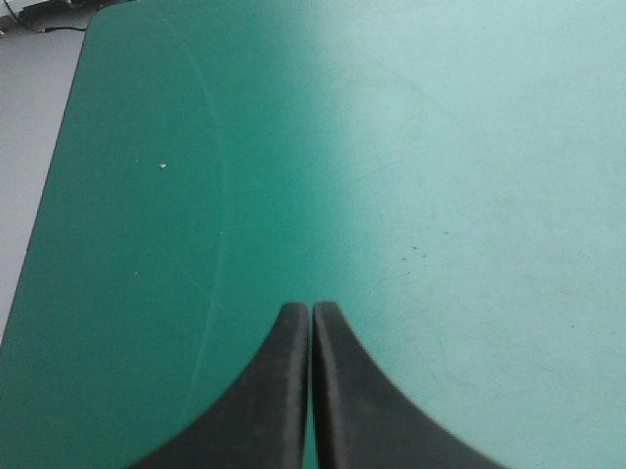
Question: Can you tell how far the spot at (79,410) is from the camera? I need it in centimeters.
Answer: 38.4 centimeters

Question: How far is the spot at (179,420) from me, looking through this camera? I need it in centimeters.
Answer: 36.8 centimeters

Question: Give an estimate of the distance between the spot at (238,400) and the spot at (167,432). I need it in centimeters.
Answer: 33.4 centimeters

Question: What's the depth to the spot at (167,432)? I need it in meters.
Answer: 0.365 meters

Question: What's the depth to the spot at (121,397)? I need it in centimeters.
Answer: 38.4 centimeters

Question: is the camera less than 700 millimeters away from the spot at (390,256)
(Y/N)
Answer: Y

